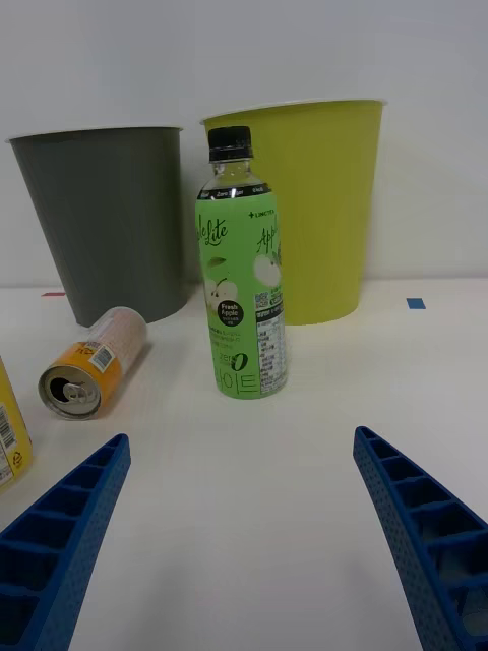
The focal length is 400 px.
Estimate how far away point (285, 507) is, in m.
0.232
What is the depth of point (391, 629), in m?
0.169
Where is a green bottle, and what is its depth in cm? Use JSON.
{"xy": [243, 276], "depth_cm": 29.0}
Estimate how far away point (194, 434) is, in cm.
30.0
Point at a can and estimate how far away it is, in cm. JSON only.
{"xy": [94, 363], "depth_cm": 32.2}
